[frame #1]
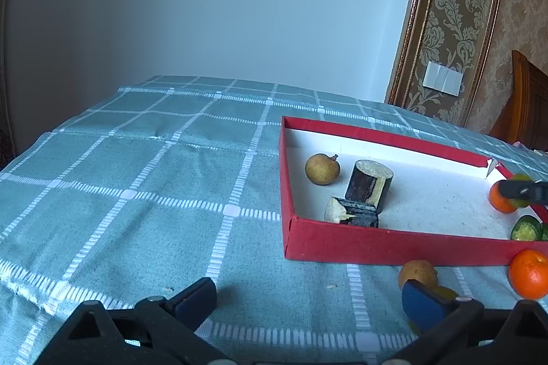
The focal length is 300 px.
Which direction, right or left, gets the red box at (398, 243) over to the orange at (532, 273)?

right

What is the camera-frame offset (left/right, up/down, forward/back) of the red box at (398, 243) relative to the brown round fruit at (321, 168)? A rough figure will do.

right: 5 centimeters / down: 6 centimeters / back: 7 centimeters

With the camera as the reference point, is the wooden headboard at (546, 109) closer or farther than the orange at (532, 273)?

farther

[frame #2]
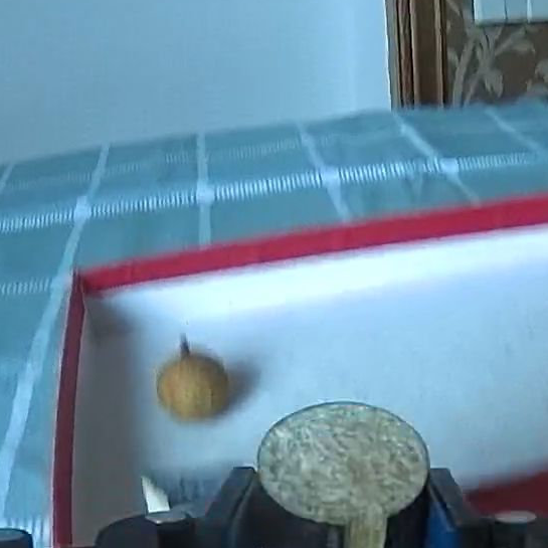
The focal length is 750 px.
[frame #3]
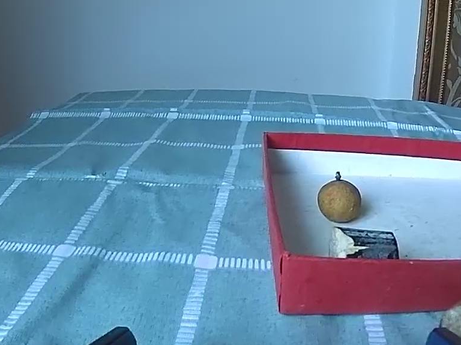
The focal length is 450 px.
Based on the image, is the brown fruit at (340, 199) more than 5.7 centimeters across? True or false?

false

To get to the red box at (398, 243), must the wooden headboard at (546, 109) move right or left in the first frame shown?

left

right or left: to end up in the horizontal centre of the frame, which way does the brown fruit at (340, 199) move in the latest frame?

left

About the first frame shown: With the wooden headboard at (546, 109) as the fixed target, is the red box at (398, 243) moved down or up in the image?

up

